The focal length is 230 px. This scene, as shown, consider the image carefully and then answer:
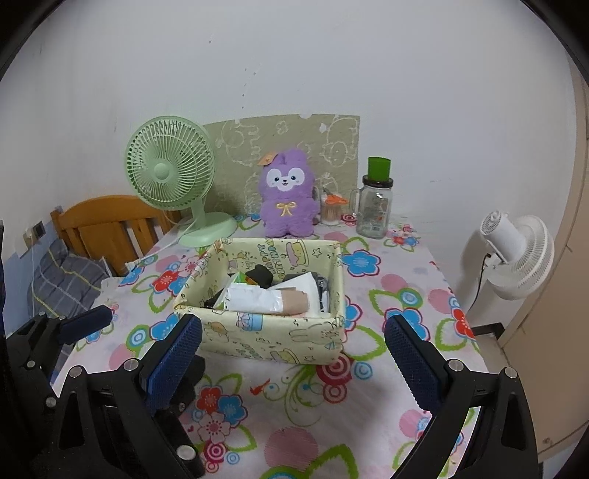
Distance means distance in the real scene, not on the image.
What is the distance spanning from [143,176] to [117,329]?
31.1 cm

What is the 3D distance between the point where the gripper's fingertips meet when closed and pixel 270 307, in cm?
12.0

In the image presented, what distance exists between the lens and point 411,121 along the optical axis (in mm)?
469

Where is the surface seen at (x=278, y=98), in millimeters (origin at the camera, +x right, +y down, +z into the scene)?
(-37, -393, 481)

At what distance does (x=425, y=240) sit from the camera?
2.153ft

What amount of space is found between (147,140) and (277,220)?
345 millimetres

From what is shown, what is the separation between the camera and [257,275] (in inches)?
12.35

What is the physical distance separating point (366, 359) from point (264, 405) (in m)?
0.14

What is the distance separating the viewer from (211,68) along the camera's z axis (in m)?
0.43

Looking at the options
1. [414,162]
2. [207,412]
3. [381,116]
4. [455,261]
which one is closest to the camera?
[207,412]

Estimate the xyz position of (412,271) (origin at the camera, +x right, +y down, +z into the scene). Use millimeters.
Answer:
(239, 39, 409)

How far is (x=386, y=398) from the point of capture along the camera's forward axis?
21.6 cm

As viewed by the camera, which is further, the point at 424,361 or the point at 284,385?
the point at 284,385

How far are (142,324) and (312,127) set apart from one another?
582 millimetres

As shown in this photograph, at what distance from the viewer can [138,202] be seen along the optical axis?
63.4 centimetres

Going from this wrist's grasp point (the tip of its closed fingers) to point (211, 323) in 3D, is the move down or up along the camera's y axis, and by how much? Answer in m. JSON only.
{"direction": "down", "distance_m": 0.041}

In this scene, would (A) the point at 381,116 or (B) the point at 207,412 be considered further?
(A) the point at 381,116

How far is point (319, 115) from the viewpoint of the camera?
1.641 feet

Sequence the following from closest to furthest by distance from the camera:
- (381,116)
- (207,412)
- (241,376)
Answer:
1. (207,412)
2. (241,376)
3. (381,116)

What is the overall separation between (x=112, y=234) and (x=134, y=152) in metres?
0.58

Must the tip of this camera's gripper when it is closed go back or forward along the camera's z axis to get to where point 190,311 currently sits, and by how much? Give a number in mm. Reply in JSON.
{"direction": "forward", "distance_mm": 96}

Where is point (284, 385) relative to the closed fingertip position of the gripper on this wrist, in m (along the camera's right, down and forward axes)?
(-0.012, 0.128, 0.116)

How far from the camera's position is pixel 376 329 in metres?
0.31

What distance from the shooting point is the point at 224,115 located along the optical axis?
0.51 metres

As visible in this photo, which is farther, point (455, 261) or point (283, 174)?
point (455, 261)

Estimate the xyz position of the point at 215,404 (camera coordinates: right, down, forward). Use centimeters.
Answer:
(-9.5, 18.7, 22.1)

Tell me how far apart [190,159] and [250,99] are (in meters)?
0.26
